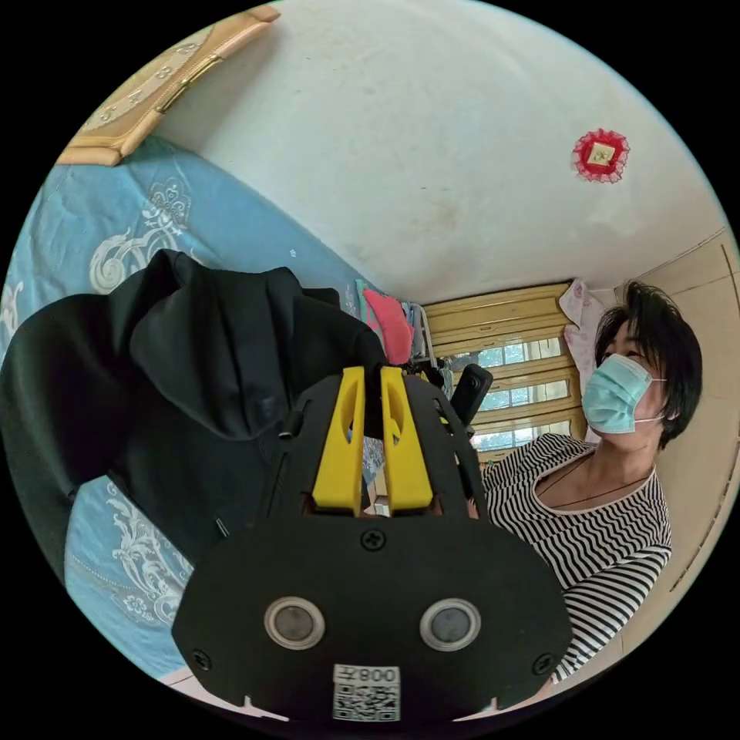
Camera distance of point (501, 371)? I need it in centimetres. Maybe 170.2 centimetres.
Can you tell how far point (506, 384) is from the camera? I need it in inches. 66.8 inches.
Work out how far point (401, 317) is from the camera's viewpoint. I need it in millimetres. It's 1005 millimetres away.
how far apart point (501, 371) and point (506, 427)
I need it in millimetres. It comes to 523 millimetres.
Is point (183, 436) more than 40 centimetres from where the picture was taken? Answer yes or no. No
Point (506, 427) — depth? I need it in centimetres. I'd say 173.3 centimetres.
